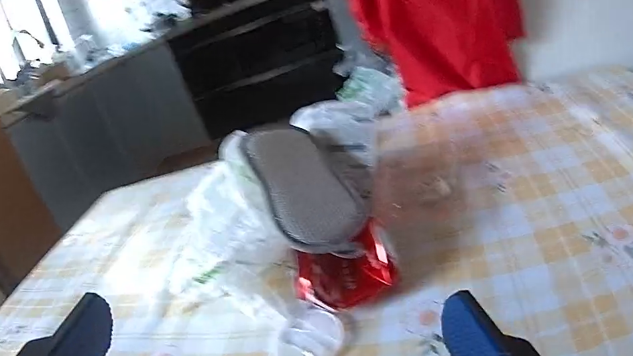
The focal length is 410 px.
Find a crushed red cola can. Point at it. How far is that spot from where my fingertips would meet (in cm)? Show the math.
Where the fingertips would meet: at (282, 295), depth ≈ 12.9 cm
Crushed red cola can: at (346, 279), depth ≈ 38.0 cm
Ahead = object depth - fingertip depth = 38.0 - 12.9 = 25.1 cm
Right of the fingertips ≈ 6.2 cm
Down from the fingertips ≈ 5.6 cm
Distance = sqrt(ahead^2 + right^2 + down^2) = sqrt(25.1^2 + 6.2^2 + 5.6^2) = 26.5 cm
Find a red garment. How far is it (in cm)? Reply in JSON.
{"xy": [436, 1], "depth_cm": 61.2}
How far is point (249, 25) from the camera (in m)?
2.07
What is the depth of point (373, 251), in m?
0.37
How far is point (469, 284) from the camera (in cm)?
34.4
